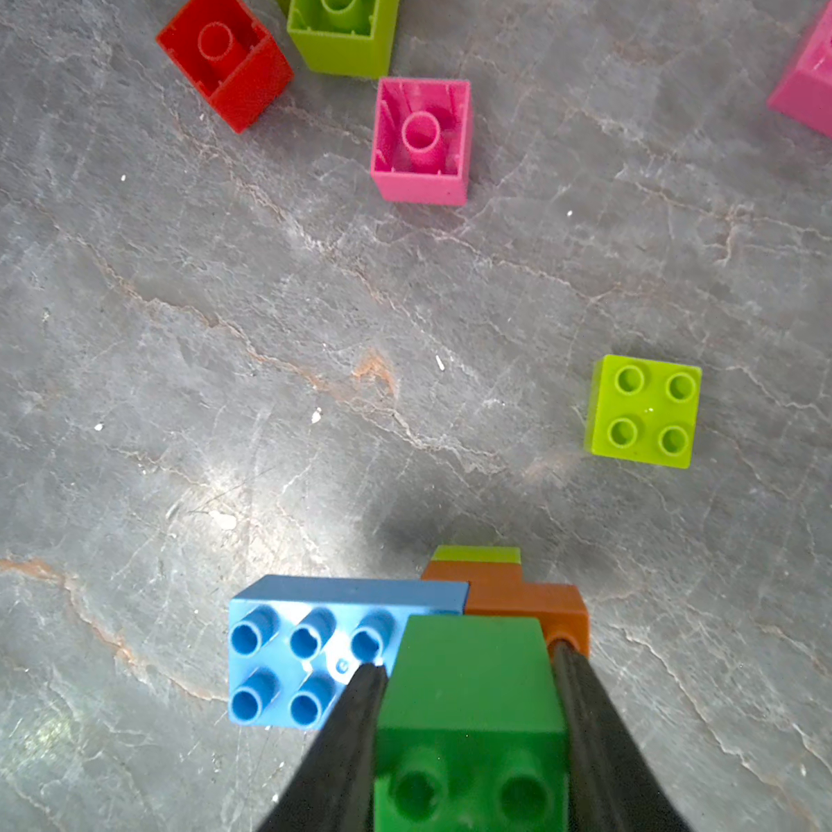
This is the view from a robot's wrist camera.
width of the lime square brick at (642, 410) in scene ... 34mm
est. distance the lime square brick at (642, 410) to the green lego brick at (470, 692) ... 102mm
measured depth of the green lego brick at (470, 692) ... 84mm
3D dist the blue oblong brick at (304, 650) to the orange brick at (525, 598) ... 60mm
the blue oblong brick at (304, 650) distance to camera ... 121mm
